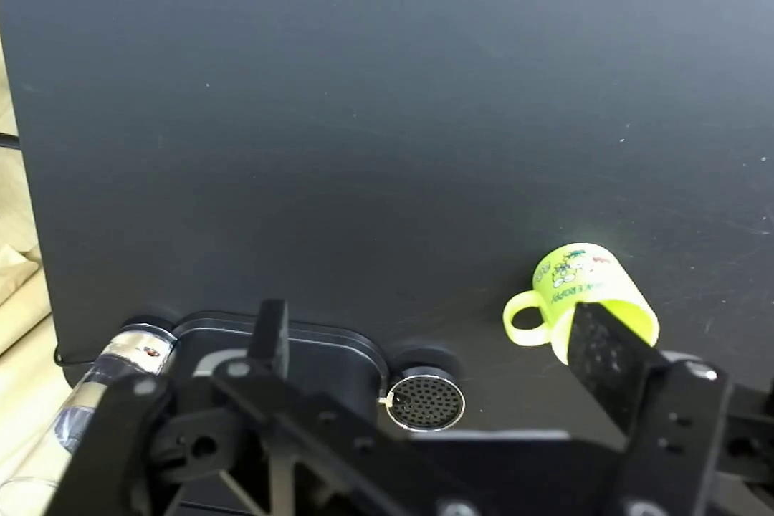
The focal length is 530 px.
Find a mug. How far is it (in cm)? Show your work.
Pixel: (580, 274)
Edges: (503, 318), (637, 289)
Span in the image = √((637 - 503)² + (318 - 289)²) = 137 px
True span ≈ 12.5 cm
Depth = focal length × true span / span in the image = 530 × 12.5 / 137 = 48.4 cm
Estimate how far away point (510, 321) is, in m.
0.535
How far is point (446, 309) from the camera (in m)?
0.582
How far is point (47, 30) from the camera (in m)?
0.479
